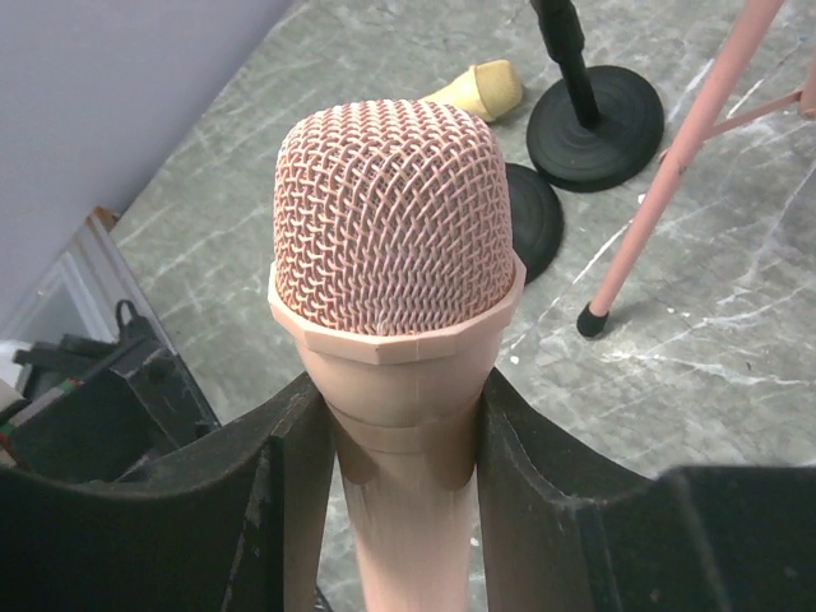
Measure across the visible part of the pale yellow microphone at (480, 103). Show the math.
Actual span: about 4.6 cm
Opposite edges: (462, 75), (492, 120)
Span in pixels = sqrt((492 - 462)^2 + (120 - 75)^2) = 54 px
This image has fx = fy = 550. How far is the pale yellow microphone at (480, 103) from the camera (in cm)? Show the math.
Depth = focal length * actual span / span in pixels = 550 * 4.6 / 54 = 46.9 cm
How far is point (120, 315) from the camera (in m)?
0.652
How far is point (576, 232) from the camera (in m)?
0.448
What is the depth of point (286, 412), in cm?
10.2
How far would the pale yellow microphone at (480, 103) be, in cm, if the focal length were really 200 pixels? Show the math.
Depth = focal length * actual span / span in pixels = 200 * 4.6 / 54 = 17.0 cm
